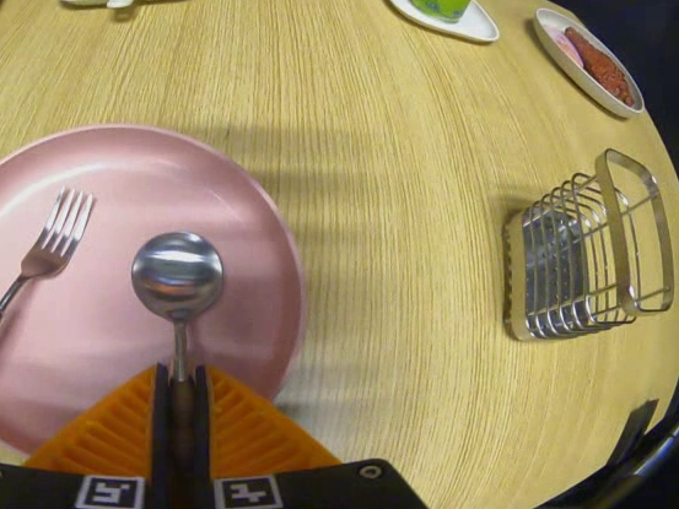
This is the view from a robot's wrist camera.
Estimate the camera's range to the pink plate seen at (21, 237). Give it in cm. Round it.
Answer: 18 cm
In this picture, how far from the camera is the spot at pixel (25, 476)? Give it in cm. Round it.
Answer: 5 cm
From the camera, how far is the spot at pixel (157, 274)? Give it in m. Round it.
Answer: 0.17 m
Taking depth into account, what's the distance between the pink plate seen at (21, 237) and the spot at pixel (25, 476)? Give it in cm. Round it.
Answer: 19 cm
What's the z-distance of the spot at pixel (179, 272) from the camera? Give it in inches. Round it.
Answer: 7 in
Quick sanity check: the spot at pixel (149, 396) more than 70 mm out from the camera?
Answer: Yes
